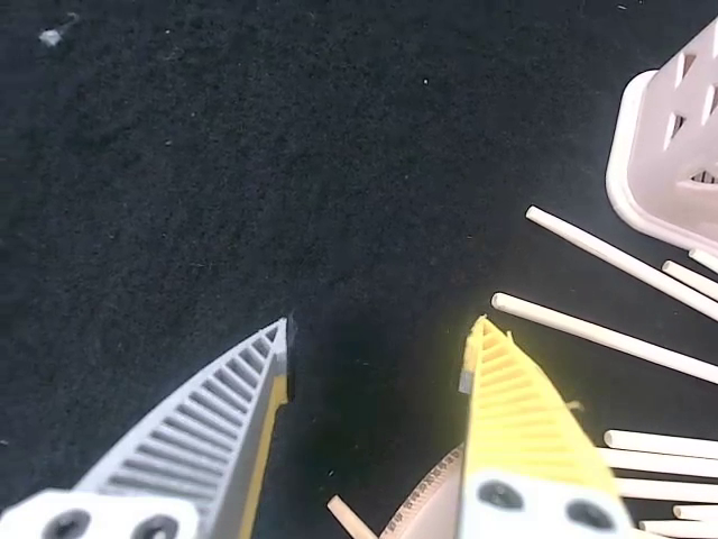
How far away from the viewer does the spot at pixel 646,43 sit (cm)? Roughly is fine.
Answer: roughly 22 centimetres
How far away from the viewer does the spot at pixel 380,450 sit (cm)? Roughly is fine.
Answer: roughly 16 centimetres
How far away from the viewer does the spot at pixel 180,280 sit (cm)? Roughly is fine.
Answer: roughly 16 centimetres
How far away from the viewer does the spot at pixel 588,43 sit (cm)? Roughly is fine.
Answer: roughly 22 centimetres
How far away from the viewer does the spot at pixel 44,126 sit (cm)? Roughly is fine.
Answer: roughly 17 centimetres
How far away from the viewer does the spot at pixel 534,120 sit (cm)? Roughly is fine.
Answer: roughly 20 centimetres
